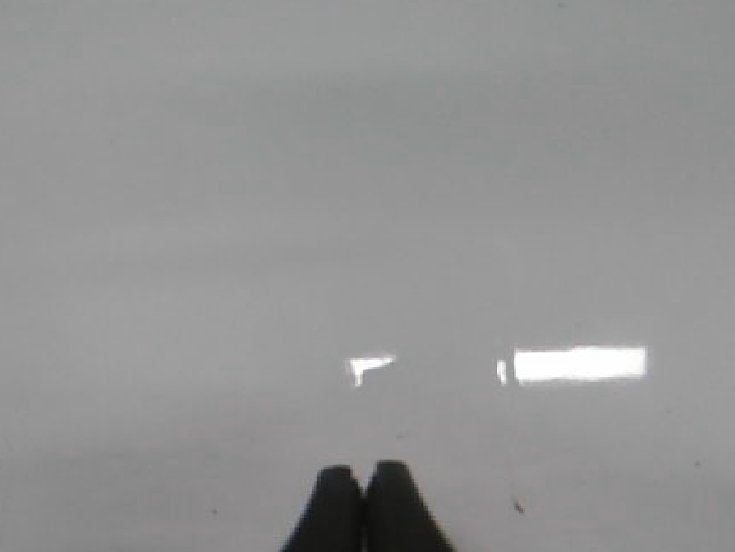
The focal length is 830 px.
Is distance camera to the surface at 280,41 smaller than 28 centimetres?
[A] Yes
[B] No
A
From the camera, how far is the surface at 282,211?
[A] 9.5 centimetres
[B] 18.7 centimetres
[C] 13.3 centimetres
B
i need the depth for the surface at 469,55
[A] 37.8 centimetres
[B] 19.3 centimetres
B
depth from camera for the surface at 491,202
[A] 18.6 centimetres
[B] 6.7 centimetres
[C] 11.1 centimetres
A
What's the depth to the surface at 370,265?
[A] 18.4 centimetres
[B] 7.2 centimetres
[C] 11.5 centimetres
A
